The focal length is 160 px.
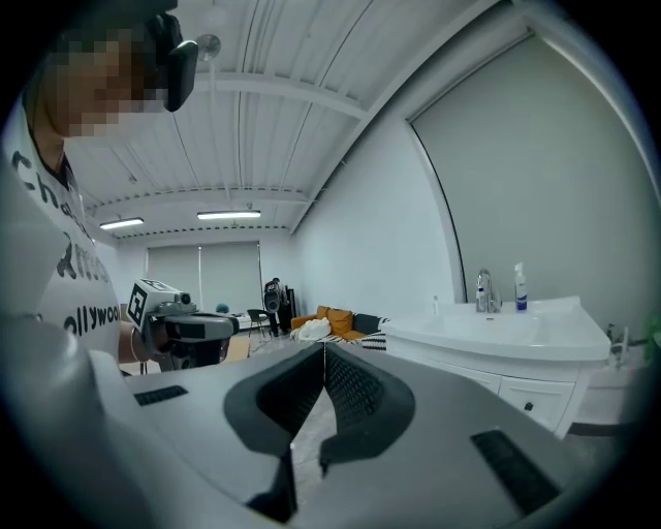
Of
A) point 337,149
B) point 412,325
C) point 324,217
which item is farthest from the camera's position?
point 324,217

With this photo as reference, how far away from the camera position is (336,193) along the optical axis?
2.181 meters

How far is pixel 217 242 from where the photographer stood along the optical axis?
3711mm

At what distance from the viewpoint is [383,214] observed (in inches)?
55.15

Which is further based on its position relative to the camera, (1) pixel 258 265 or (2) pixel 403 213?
(1) pixel 258 265

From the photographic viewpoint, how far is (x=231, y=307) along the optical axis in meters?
3.685

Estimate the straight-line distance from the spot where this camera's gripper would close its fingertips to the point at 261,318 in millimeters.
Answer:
3713

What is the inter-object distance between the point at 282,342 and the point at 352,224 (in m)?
2.495

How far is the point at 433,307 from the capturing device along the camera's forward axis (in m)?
1.001

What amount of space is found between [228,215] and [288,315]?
99.43 inches

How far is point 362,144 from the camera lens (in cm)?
154.6

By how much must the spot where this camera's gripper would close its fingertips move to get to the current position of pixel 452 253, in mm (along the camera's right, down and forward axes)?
(877, -142, 812)

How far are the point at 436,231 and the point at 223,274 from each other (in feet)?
14.931

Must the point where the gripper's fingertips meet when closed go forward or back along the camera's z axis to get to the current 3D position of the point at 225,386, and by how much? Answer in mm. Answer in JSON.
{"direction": "back", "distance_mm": 53}

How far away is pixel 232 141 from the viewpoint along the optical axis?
137.4 cm

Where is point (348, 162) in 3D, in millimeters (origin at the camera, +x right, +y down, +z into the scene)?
(269, -1365, 1827)

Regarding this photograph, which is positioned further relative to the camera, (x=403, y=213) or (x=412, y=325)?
(x=403, y=213)

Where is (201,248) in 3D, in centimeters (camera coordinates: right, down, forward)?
(-346.9, -49.2, 359.9)

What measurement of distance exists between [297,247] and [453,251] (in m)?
3.720

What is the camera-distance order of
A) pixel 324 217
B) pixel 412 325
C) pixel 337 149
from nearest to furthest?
1. pixel 412 325
2. pixel 337 149
3. pixel 324 217

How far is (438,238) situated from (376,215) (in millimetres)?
689

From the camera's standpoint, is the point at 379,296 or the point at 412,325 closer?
the point at 412,325

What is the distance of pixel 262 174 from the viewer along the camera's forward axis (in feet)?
6.876

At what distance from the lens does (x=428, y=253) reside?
102.8 cm

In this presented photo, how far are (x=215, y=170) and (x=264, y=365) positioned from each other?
8.905ft

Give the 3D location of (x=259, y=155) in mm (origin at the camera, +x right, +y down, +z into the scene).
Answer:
(-906, -1471, 1719)

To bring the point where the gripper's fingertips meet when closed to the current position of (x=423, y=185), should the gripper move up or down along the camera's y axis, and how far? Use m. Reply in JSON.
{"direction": "up", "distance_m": 0.661}
